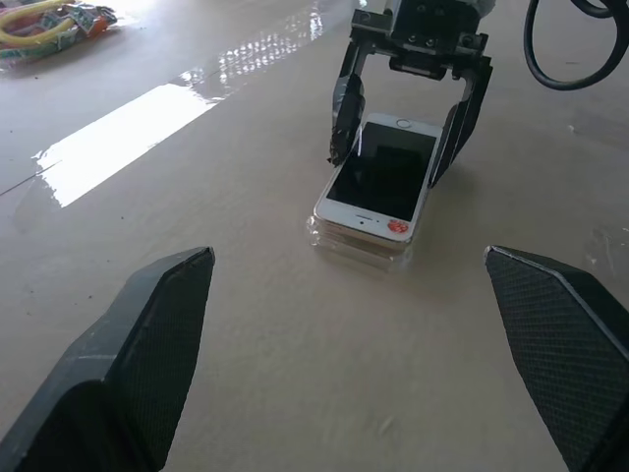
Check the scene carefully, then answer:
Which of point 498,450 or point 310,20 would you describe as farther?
point 310,20

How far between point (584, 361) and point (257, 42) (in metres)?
0.414

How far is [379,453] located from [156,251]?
0.477 ft

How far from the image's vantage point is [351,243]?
21.3 cm

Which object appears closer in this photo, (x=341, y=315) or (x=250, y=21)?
(x=341, y=315)

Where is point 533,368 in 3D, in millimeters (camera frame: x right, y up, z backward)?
(46, -27, -80)

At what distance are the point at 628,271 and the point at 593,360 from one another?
0.611 feet

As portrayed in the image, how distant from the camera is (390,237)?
202 millimetres

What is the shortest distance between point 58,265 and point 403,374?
0.177m

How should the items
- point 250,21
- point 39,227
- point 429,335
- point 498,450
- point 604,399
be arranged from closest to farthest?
1. point 604,399
2. point 498,450
3. point 429,335
4. point 39,227
5. point 250,21

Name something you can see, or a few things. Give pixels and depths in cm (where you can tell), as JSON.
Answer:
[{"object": "clear plastic phone case", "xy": [357, 252]}, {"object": "white smartphone", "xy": [380, 177], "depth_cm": 23.2}]

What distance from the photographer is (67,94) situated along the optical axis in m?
0.320

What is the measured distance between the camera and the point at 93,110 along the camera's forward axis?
0.994 ft

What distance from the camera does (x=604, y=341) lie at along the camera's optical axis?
6.2 centimetres

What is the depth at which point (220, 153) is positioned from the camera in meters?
0.268

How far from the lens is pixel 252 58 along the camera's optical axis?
0.374m

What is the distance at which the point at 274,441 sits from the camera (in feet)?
0.463

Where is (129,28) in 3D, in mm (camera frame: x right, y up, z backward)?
(-203, 229, -419)
